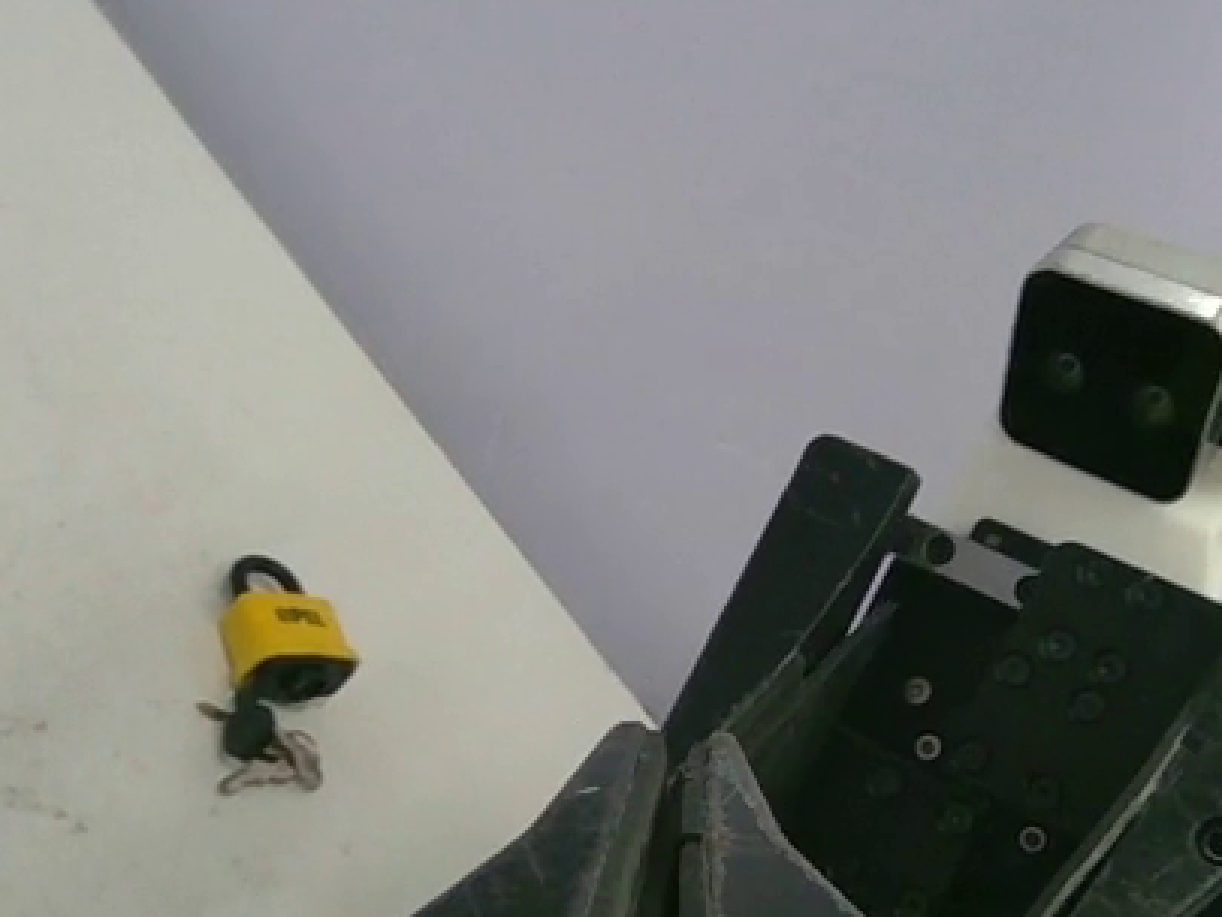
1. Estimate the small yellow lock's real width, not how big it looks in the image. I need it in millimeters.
About 44 mm, judging by the image.
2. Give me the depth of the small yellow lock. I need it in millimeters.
Depth: 520 mm.
